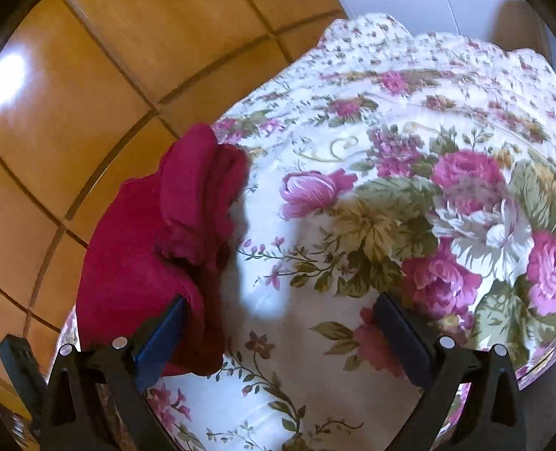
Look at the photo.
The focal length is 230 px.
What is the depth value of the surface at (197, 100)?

18.6 in.

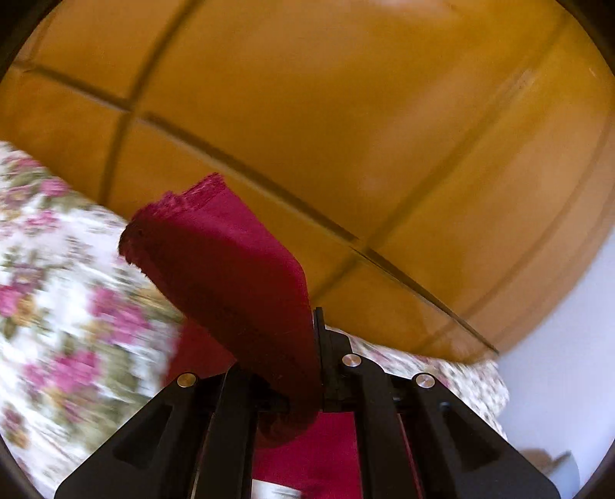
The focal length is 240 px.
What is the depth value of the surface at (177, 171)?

10.8 in.

